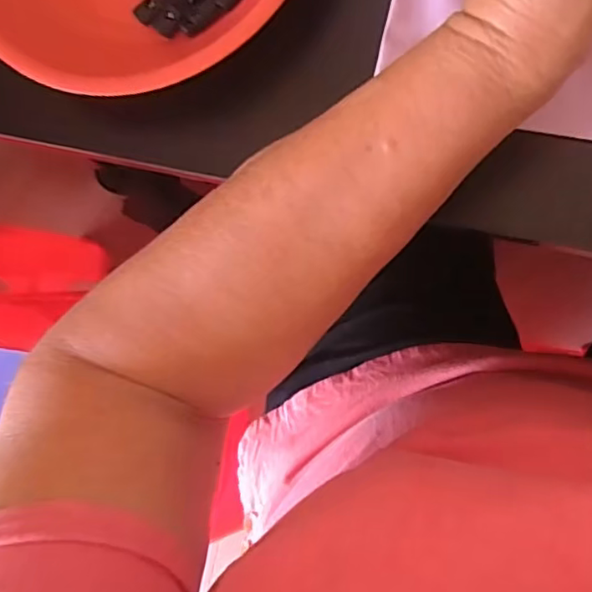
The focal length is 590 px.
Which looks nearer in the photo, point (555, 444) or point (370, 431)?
point (555, 444)

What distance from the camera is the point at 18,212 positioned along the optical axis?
4.406ft

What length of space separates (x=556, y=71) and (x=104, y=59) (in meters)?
0.23

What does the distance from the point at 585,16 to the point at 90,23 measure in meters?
0.25

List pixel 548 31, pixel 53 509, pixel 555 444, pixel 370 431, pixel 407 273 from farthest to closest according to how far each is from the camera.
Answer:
pixel 407 273, pixel 370 431, pixel 555 444, pixel 53 509, pixel 548 31

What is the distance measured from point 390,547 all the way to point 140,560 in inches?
3.13

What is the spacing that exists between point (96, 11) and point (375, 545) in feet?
0.98

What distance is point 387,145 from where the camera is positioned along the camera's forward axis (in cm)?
21.3

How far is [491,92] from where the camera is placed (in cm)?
19.9

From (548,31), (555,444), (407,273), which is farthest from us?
(407,273)

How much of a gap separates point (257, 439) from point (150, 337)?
0.770ft

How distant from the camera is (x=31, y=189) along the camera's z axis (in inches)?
52.35

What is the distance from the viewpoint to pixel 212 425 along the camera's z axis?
0.28m

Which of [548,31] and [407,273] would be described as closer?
[548,31]

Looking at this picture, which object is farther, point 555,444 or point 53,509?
point 555,444

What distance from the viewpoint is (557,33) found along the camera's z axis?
0.605 feet

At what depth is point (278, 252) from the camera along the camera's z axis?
0.23 meters

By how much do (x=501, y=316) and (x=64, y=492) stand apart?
14.72 inches

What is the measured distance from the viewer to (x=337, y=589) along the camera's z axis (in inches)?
7.07

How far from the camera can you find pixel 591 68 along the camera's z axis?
24.8 centimetres

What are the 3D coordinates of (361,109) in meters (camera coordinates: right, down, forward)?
(0.027, -0.069, 0.217)

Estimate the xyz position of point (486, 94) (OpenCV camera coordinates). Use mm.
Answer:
(69, -71, 200)

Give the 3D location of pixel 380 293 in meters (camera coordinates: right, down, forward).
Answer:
(0.068, -0.003, 0.434)
